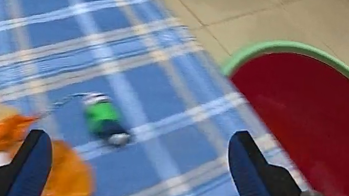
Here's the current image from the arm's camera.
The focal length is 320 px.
Give me the depth of the small green bottle at (106, 120).
A: 14.5 inches B: 24.7 inches C: 8.5 inches
Answer:
C: 8.5 inches
Is the small green bottle at (106, 120) more than 0.4 inches in width?
A: Yes B: No
Answer:
A: Yes
Give me the range from the camera to the blue plaid cloth at (127, 31).
A: 12.3 inches B: 6.6 inches
Answer:
A: 12.3 inches
